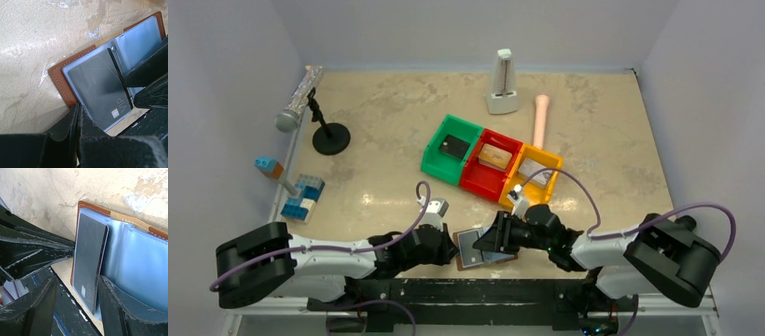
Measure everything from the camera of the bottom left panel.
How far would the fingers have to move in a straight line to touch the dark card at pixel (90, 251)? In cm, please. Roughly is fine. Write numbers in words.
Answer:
Three centimetres
